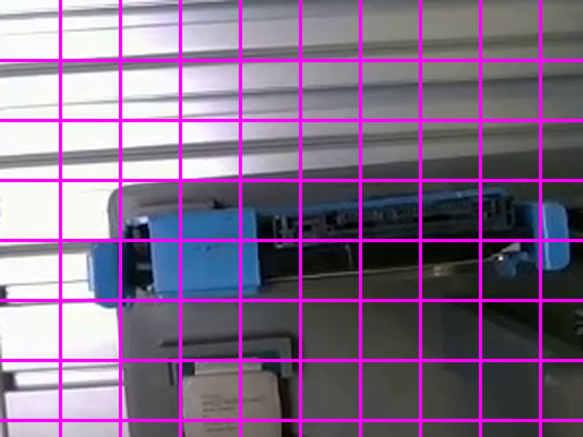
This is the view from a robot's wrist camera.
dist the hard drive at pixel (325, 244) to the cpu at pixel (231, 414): 0.159 metres
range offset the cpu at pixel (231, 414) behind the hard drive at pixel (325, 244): 0.134 metres
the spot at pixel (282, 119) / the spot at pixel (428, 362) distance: 0.127 metres
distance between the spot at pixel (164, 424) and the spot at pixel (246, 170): 0.119 metres
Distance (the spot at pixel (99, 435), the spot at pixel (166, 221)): 0.196 metres
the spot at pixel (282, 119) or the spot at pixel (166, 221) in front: The spot at pixel (166, 221)
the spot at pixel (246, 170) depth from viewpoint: 0.349 metres
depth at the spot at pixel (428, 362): 0.351 metres
